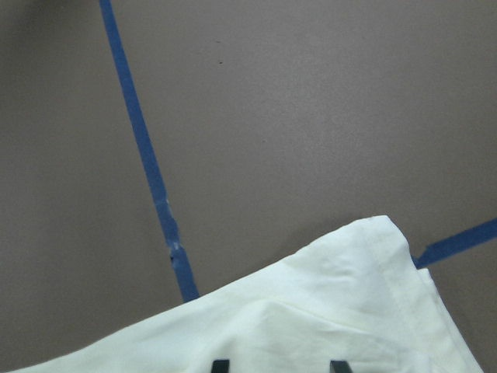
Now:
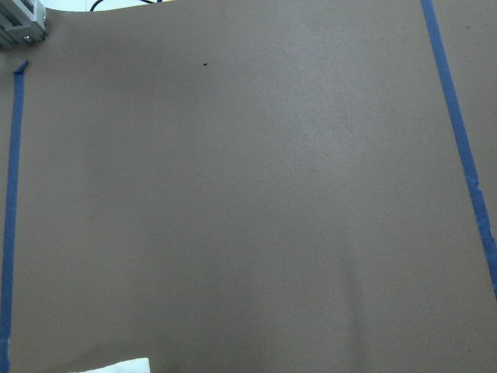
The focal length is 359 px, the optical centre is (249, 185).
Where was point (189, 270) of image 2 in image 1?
[350, 76]
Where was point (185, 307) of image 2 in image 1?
[362, 109]
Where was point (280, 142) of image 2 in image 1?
out of view
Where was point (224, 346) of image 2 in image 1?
[427, 130]
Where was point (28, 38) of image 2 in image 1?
out of view
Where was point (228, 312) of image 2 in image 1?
[414, 100]
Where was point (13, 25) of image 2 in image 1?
out of view
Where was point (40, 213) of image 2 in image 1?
[160, 76]
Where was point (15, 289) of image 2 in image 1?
[155, 151]
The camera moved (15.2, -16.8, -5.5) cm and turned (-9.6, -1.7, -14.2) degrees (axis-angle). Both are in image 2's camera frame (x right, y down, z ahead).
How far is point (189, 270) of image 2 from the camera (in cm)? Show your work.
In image 1: (350, 76)
Lens distortion: small
With the camera's turn undone = (350, 76) rotated by (9.6, 1.7, 14.2) degrees = (401, 38)
Disparity in y = 38 - 270 = -232 px
Pixels from centre = 38 - 185 = -147 px
Depth = (focal length * move down - pixels from centre * move ahead) / disparity = (359 * (-16.8) - (-147) * (-5.5)) / (-232) = (-6031.2 - 808.5) / (-232) = -6839.7 / (-232) = 29.5 cm
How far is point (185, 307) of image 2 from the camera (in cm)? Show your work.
In image 1: (362, 109)
Lens distortion: small
With the camera's turn undone = (362, 109) rotated by (9.6, 1.7, 14.2) degrees = (403, 77)
Disparity in y = 77 - 307 = -230 px
Pixels from centre = 77 - 185 = -108 px
Depth = (focal length * move down - pixels from centre * move ahead) / disparity = (359 * (-16.8) - (-108) * (-5.5)) / (-230) = (-6031.2 - 594) / (-230) = -6625.2 / (-230) = 28.8 cm
